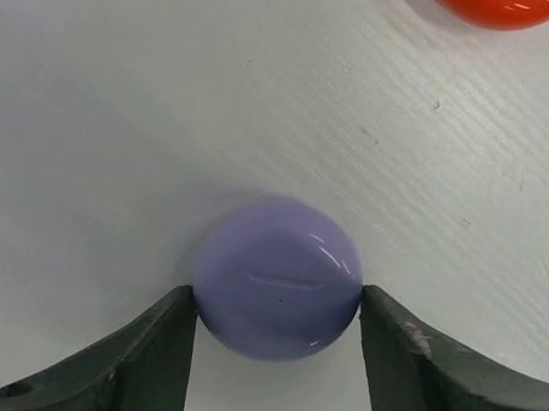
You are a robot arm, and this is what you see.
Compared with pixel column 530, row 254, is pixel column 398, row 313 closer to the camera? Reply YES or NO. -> YES.
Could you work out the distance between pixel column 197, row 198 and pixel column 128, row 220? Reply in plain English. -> The distance separating pixel column 197, row 198 and pixel column 128, row 220 is roughly 2.2cm.
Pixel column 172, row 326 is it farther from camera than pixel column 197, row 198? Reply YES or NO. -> NO.
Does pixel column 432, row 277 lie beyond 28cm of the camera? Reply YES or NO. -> NO.
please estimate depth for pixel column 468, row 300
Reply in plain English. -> From the viewpoint of this photo, pixel column 468, row 300 is 15.7cm away.
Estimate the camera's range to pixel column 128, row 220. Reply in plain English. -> From the viewpoint of this photo, pixel column 128, row 220 is 14.1cm away.
